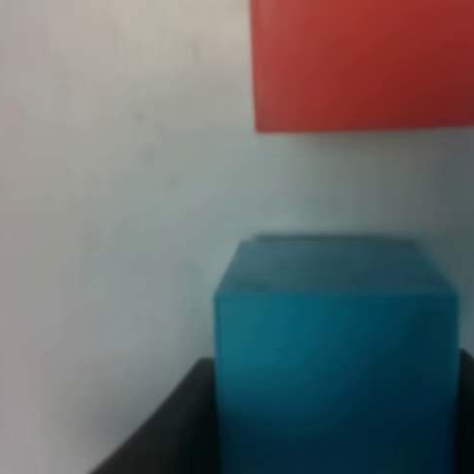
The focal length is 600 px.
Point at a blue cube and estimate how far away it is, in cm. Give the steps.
Position in the image: (338, 343)
Edge pixels: (216, 355), (457, 355)
Span in pixels = 457 - 216 = 241 px
Physical span ≈ 4.2 cm
Depth = focal length · physical span / span in pixels = 600 · 4.2 / 241 = 10.5 cm
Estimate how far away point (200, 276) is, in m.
0.143
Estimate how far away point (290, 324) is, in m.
0.102
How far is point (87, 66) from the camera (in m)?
0.129
